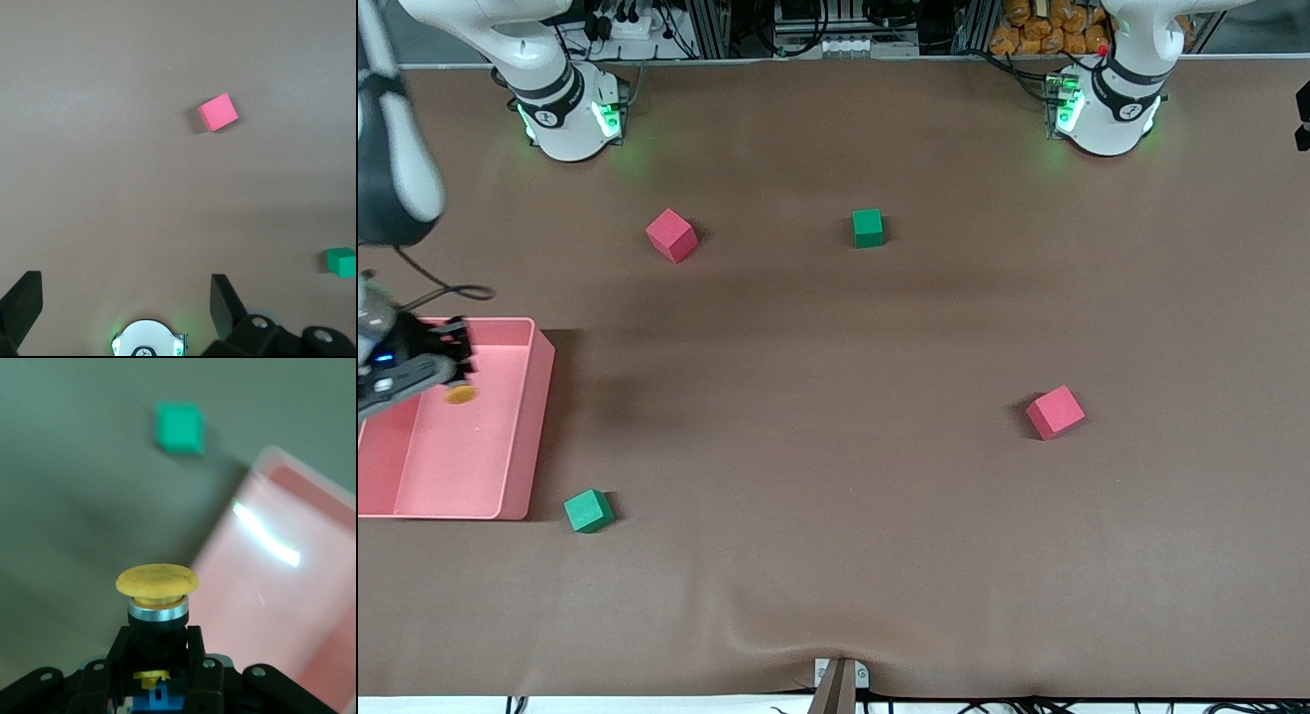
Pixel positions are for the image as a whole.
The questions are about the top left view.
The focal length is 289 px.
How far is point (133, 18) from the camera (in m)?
0.636
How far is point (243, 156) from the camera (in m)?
0.670
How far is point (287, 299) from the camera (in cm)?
72.1
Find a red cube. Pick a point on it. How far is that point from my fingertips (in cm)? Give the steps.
Where the fingertips would meet: at (126, 289), depth ≈ 16.4 cm
Red cube: at (217, 112), depth ≈ 60.0 cm
Forward = object depth - fingertip depth = 60.0 - 16.4 = 43.6 cm
Right of the fingertips ≈ 16.3 cm
Down from the fingertips ≈ -20.6 cm
Distance = √(forward² + right² + down²) = √(43.6² + 16.3² + (-20.6)²) = 50.9 cm
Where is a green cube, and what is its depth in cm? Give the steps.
Location: (344, 261)
Edge pixels: (344, 247), (344, 277)
Apparent size = 277 - 247 = 30 px
Physical size ≈ 7.3 cm
Distance = focal length × physical size / apparent size = 289 × 7.3 / 30 = 70.3 cm
